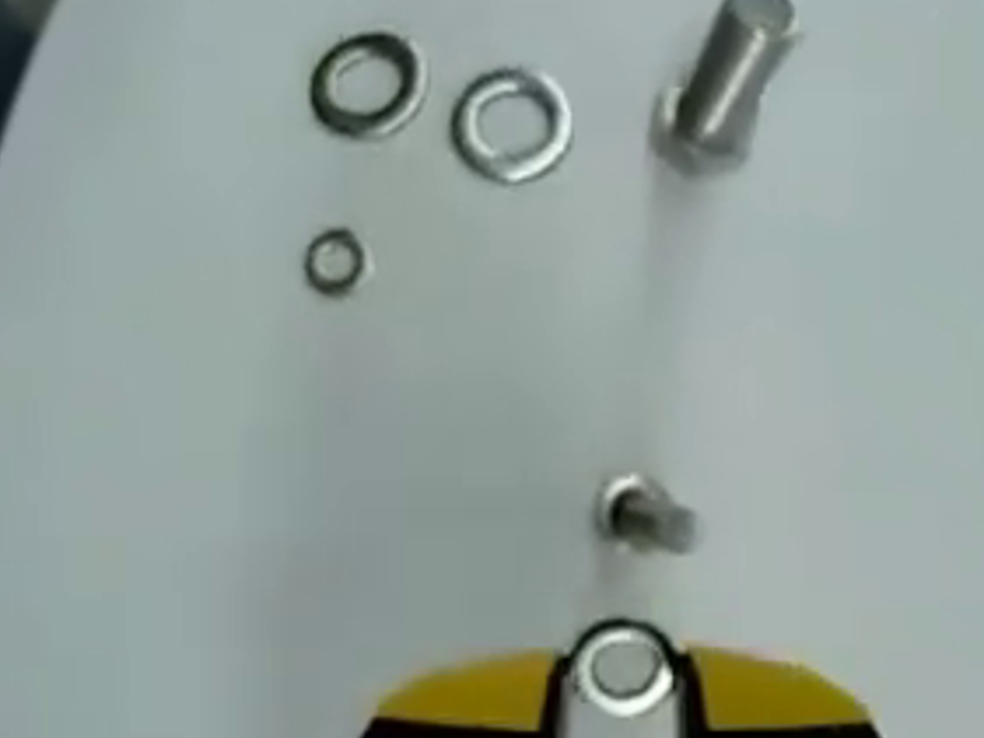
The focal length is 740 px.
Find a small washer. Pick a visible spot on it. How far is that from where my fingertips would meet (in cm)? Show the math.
Where the fingertips would meet: at (623, 665), depth ≈ 12.5 cm
Small washer: at (499, 85), depth ≈ 21.2 cm
Forward = object depth - fingertip depth = 21.2 - 12.5 = 8.7 cm
Right of the fingertips ≈ -3.5 cm
Down from the fingertips ≈ -13.4 cm
Distance = sqrt(forward^2 + right^2 + down^2) = sqrt(8.7^2 + (-3.5)^2 + (-13.4)^2) = 16.4 cm
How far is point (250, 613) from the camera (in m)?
0.179
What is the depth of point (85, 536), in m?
0.175
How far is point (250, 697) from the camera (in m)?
0.174
